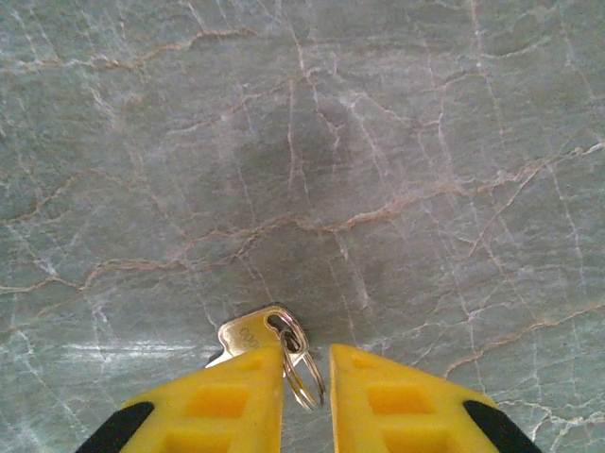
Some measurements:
Find the distance between the small brass key at column 248, row 334 and the camera. Measure in centimeters.
About 10.8 cm from the camera.

Guess how far the spot at column 179, row 254 is from the lens. Measure in centimeters.
10.4 cm from the camera.

How far away from the viewer does the spot at column 165, row 281 sit (centimeters)?
Roughly 10.5 cm.

Estimate how far from the lens the spot at column 170, row 158 is. Measure in centimeters.
9.9 cm from the camera.

Depth of the spot at column 570, row 30 from the viewer (centimeters)?
Estimated at 9.6 cm.

how far away is the spot at column 170, row 158 from the small brass key at column 248, row 334
Measure in centimeters.
It comes to 5.5 cm.

Let me know the depth of the spot at column 498, row 221. Measure in centimeters.
Close to 10.5 cm.

